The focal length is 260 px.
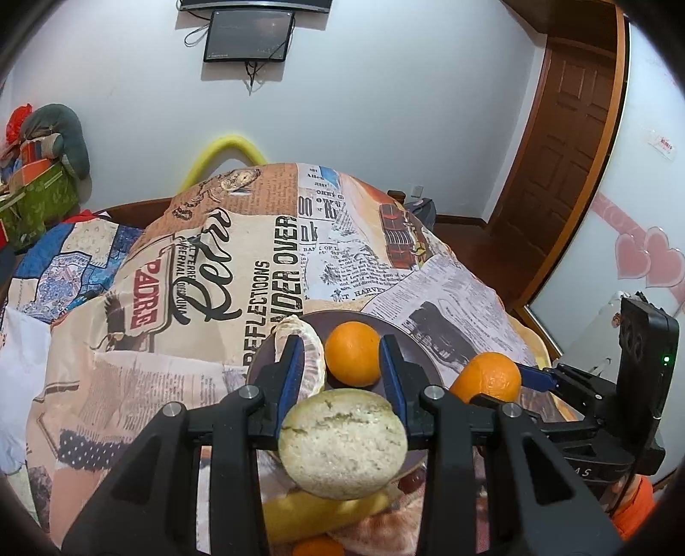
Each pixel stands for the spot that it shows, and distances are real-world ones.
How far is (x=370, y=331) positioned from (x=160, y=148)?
143.8 centimetres

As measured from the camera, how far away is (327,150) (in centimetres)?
139.3

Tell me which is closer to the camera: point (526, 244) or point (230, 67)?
point (230, 67)

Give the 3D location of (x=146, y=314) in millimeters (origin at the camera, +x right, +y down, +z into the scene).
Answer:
(-237, 47, 249)

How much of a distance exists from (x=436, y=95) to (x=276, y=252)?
5.193ft

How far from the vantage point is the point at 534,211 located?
1.65m

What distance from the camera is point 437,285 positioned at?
1.372ft

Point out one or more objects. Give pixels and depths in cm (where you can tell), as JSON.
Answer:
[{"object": "yellow banana", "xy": [307, 516]}, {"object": "plate", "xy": [411, 342], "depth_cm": 28.9}, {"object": "wooden door", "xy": [564, 141]}]

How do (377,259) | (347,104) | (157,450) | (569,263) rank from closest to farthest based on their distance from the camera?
1. (157,450)
2. (377,259)
3. (569,263)
4. (347,104)

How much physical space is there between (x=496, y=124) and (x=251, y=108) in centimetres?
177.4

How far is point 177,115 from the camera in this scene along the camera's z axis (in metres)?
0.94

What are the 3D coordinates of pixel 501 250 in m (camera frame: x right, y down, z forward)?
(1.359, -0.217, 1.974)

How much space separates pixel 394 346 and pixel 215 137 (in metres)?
1.43

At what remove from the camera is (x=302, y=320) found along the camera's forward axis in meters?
0.29

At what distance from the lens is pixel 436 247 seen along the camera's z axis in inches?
21.80

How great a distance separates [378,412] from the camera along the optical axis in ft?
0.24

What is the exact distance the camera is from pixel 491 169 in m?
1.87

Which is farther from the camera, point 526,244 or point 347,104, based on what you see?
point 526,244
